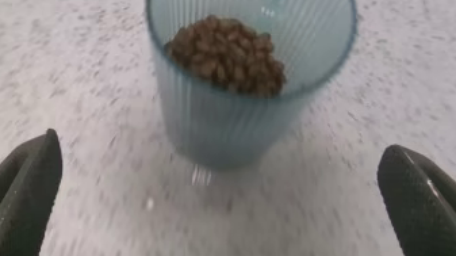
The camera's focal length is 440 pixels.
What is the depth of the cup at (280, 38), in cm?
17.2
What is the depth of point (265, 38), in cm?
22.4
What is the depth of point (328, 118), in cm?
27.7
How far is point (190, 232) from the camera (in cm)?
25.3
